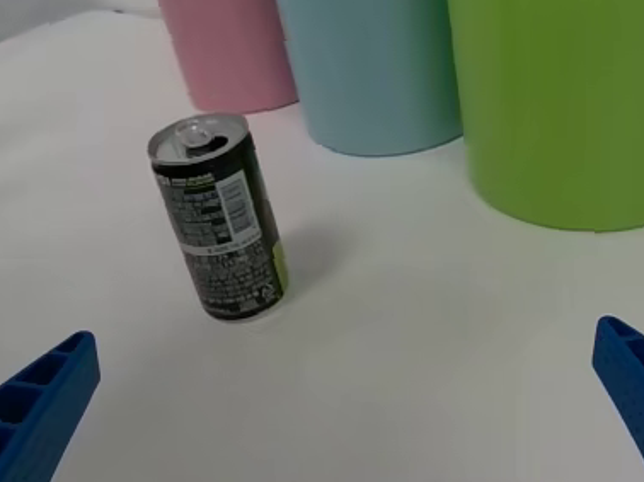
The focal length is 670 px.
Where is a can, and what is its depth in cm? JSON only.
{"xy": [212, 181], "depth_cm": 32.3}
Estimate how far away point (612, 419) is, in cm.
27.5
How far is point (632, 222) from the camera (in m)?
0.374
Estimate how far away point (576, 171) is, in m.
0.365
